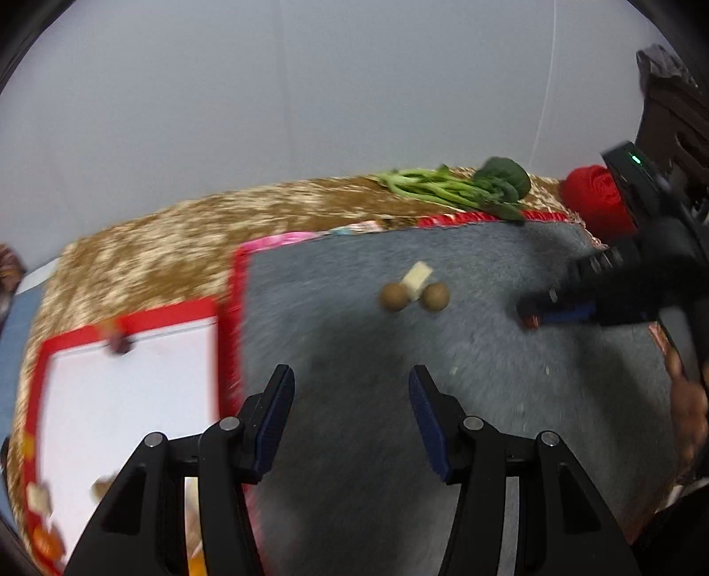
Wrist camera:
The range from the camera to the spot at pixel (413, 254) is 9.6 in.
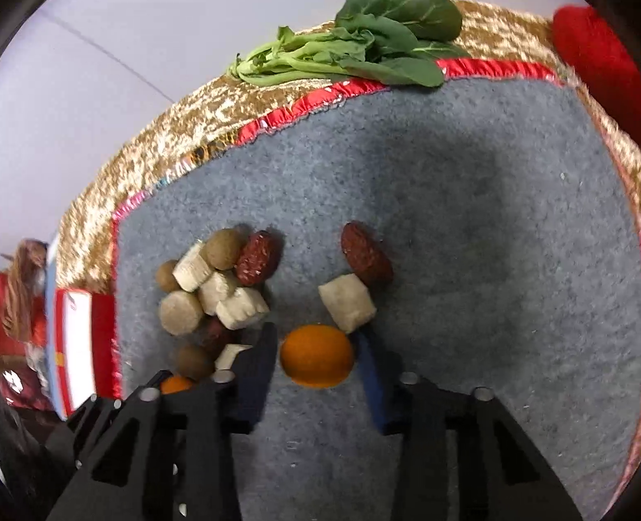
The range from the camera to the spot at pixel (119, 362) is 6.4 in.
